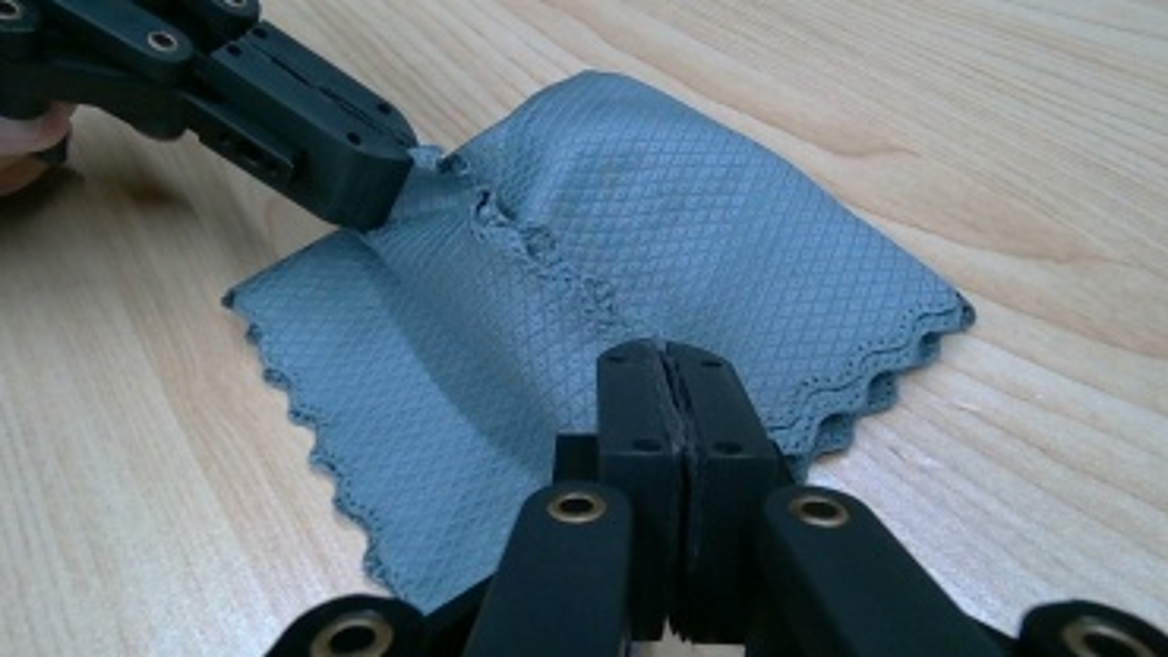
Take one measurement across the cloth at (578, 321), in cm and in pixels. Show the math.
Actual size: about 11.1 cm
Edge pixels: (316, 444), (834, 202)
Size in pixels = sqrt((834 - 316)^2 + (444 - 202)^2) = 572 px
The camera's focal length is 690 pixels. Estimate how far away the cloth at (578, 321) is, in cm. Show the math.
Distance = focal length * actual size / size in pixels = 690 * 11.1 / 572 = 13.4 cm
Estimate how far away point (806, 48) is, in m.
0.203
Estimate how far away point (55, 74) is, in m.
0.124
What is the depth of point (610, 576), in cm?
6.0
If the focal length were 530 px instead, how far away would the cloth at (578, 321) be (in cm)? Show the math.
Distance = focal length * actual size / size in pixels = 530 * 11.1 / 572 = 10.3 cm
